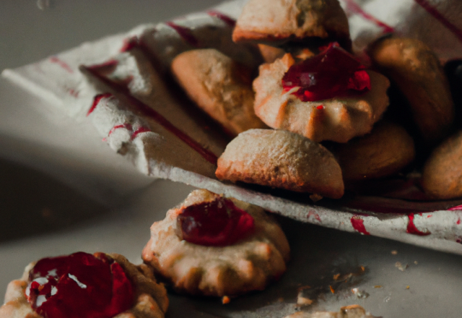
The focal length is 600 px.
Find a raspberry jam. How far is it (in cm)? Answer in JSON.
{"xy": [327, 76], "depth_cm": 20.0}
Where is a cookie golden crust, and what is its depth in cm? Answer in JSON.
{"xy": [217, 260], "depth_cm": 17.5}
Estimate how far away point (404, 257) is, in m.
0.18
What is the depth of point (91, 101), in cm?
22.2
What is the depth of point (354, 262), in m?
0.18
